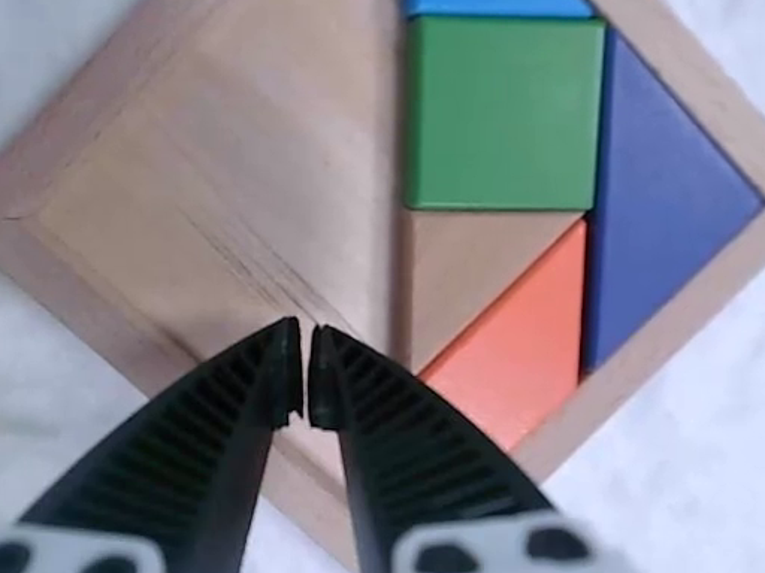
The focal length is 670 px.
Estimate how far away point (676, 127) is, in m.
0.128
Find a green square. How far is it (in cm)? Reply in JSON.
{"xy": [499, 109], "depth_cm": 12.5}
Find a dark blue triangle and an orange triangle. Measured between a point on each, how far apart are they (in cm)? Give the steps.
Dark blue triangle: at (668, 199), depth ~ 13.0 cm
Orange triangle: at (511, 348), depth ~ 13.1 cm
Offset in the image plane ~ 4.1 cm
Depth offset = 13.1 - 13.0 = 0.1 cm
Straight-line distance = sqrt(offset in the image plane**2 + depth offset**2) = sqrt(4.1**2 + 0.1**2) = 4.1 cm
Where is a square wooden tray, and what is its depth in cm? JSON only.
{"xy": [153, 154], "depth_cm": 12.8}
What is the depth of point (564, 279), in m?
0.130
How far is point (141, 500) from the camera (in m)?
0.084
